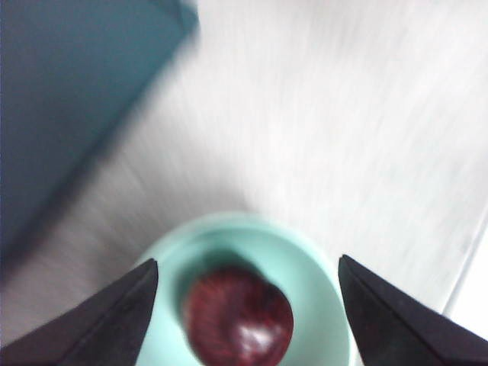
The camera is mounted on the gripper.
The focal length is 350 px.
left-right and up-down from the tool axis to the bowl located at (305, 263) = 3.2 cm right and 4.4 cm down.
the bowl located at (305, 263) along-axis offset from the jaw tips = 6.9 cm.
